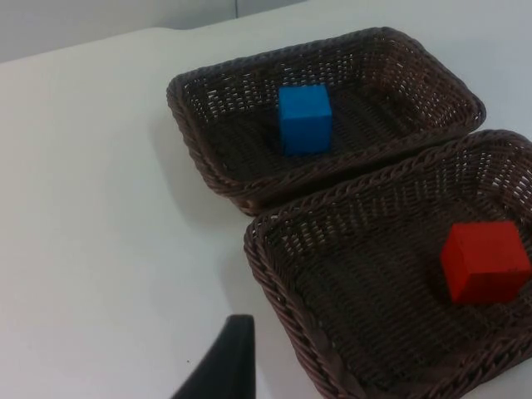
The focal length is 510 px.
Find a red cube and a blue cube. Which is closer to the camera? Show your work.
Red cube: pixel (485, 261), depth ≈ 40.0 cm
Blue cube: pixel (304, 119), depth ≈ 50.4 cm
Depths: 40.0 < 50.4
Closer to the camera: red cube
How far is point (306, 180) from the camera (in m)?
0.450
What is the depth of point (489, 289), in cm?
41.5
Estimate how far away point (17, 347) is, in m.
0.419
